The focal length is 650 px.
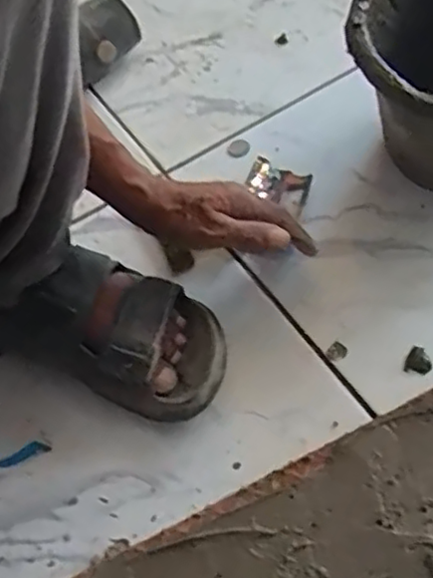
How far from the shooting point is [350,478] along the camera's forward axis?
480mm

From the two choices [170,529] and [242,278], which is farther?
[242,278]

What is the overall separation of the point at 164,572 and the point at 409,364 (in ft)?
0.818

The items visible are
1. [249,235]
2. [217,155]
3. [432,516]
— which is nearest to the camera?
[432,516]

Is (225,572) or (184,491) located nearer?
(225,572)

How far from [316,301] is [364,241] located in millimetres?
81

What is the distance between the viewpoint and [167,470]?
52.4 centimetres

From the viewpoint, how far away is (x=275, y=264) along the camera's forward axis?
2.049 ft

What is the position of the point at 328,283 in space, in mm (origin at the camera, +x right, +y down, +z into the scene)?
(106, -5, 605)

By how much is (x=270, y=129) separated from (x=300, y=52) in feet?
0.497

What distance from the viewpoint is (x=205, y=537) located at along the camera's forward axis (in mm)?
472

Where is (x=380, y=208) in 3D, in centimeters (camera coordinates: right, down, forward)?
(16.4, -8.0, 63.8)

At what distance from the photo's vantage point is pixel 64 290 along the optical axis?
1.749ft

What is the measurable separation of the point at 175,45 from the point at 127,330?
1.435 feet

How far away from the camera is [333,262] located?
2.027ft

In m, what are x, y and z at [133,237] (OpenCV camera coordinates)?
(-0.079, -0.050, 0.668)

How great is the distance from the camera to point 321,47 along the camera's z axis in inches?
31.06

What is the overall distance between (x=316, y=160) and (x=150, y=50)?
29.0 centimetres

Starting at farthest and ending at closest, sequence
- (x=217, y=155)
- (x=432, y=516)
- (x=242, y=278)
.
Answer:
(x=217, y=155)
(x=242, y=278)
(x=432, y=516)

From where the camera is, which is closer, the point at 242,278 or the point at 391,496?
the point at 391,496

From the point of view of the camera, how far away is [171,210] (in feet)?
1.693

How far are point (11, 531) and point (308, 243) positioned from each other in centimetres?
32.6

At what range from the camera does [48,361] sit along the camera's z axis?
55.6 cm
